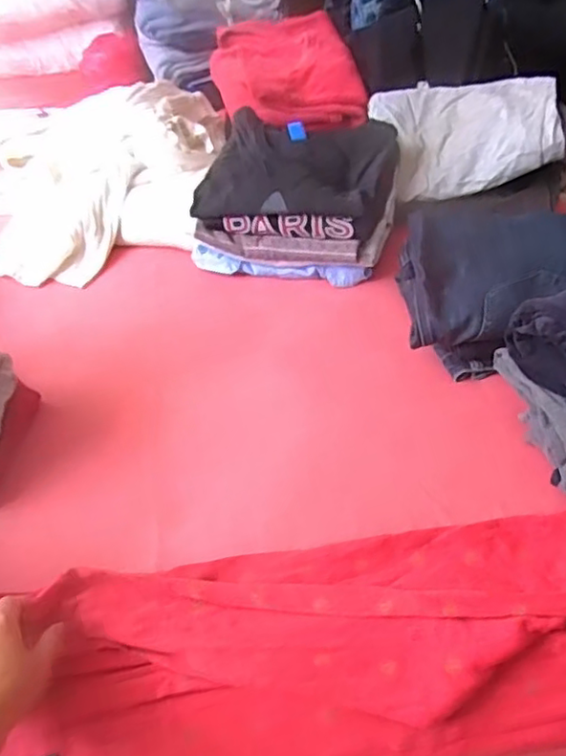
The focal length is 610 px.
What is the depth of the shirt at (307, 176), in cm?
85.4
